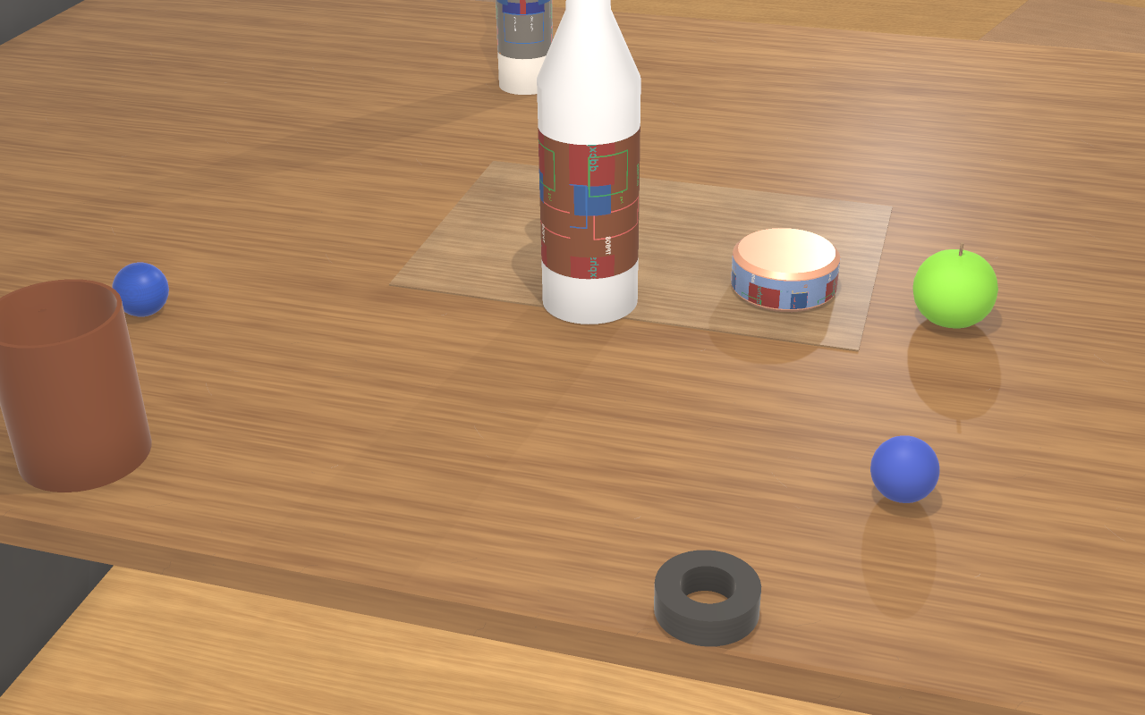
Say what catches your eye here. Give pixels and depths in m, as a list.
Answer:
- can (784, 270): 1.065 m
- mug (71, 386): 0.858 m

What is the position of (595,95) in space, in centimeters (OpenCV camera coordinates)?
(1.6, -18.5, 96.9)

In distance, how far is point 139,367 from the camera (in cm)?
102.5

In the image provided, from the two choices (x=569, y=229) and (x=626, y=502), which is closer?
(x=626, y=502)

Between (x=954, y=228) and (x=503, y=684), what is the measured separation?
3.058 ft

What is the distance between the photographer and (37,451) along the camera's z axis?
882mm

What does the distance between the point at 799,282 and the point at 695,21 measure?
71.7 cm

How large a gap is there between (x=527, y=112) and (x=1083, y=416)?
2.288 ft

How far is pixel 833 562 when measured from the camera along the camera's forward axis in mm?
829

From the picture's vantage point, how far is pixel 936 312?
3.401ft

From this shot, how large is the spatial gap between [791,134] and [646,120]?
0.491 feet

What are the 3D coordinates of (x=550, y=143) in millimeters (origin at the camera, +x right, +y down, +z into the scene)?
(-16, -156, 1001)

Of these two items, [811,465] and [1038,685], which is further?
[811,465]

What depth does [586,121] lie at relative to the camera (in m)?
0.98

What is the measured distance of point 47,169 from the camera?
4.371 feet

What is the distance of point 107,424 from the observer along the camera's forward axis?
885 millimetres

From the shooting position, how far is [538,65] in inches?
57.87

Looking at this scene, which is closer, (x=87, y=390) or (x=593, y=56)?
(x=87, y=390)
